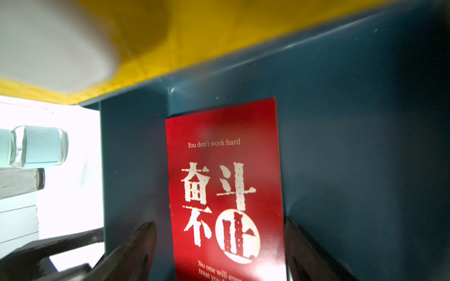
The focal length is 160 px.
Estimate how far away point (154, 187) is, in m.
0.13
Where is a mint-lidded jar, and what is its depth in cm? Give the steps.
Pixel: (39, 143)
Edges: (39, 167), (40, 126)
Span in pixels = √((40 − 39)² + (167 − 126)²) = 41 px
Physical span ≈ 7.7 cm
Distance = focal length × physical span ÷ span in pixels = 160 × 7.7 ÷ 41 = 30.0 cm
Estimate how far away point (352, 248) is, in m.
0.08
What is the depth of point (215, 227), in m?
0.12
